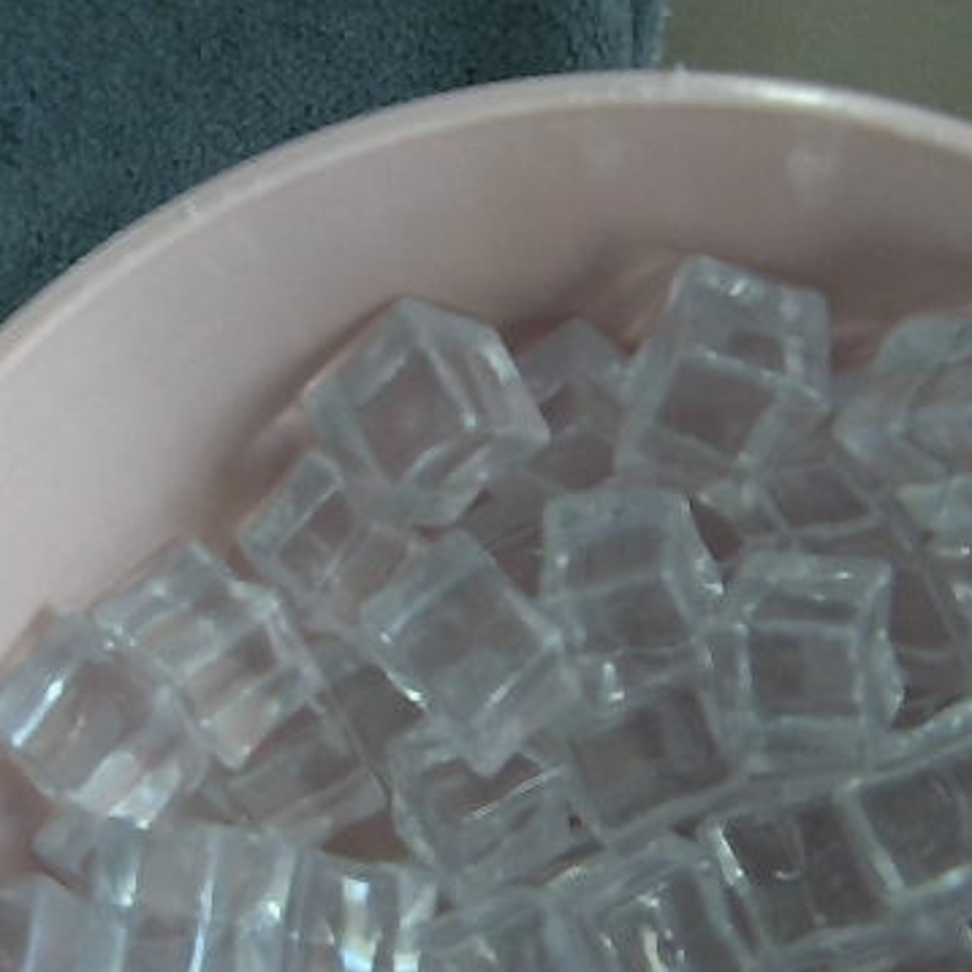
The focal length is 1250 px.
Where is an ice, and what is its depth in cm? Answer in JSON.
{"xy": [424, 411], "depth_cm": 16.7}
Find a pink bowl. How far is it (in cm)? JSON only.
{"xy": [533, 199], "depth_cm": 15.0}
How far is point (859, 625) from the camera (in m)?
0.162
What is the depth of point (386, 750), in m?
0.173
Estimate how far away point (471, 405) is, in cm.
16.5
